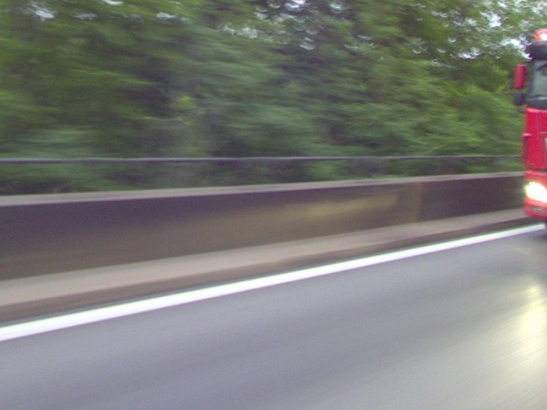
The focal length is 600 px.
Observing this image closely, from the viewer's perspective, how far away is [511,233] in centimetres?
1072

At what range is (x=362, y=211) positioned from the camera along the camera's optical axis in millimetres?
9522

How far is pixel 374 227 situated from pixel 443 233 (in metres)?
1.10

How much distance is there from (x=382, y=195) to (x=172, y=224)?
4155 mm

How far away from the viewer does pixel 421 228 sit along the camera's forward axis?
9989mm

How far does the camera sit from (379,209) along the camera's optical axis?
9.80 metres

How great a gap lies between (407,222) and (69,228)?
6276 mm

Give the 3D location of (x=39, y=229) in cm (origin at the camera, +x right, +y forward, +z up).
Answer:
(-227, 570, -24)

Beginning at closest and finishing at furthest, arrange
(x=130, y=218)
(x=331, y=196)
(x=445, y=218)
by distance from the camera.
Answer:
(x=130, y=218) < (x=331, y=196) < (x=445, y=218)

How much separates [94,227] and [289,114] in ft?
41.6

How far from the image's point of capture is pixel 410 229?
32.1 ft

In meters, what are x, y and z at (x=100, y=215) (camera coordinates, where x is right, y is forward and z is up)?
(-1.81, 6.18, -0.11)

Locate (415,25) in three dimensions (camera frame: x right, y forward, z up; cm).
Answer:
(820, 3519, 1005)

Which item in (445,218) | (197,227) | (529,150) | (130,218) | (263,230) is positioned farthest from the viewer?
(445,218)

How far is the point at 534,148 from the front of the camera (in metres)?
10.4

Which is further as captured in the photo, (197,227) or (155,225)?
(197,227)

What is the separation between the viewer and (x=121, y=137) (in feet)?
74.2

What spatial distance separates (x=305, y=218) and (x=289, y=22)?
22852mm

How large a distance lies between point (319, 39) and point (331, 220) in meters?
20.0

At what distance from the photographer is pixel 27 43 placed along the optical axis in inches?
677

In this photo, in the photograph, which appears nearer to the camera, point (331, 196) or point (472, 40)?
point (331, 196)

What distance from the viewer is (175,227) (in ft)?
22.8

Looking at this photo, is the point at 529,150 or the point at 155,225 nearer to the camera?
the point at 155,225
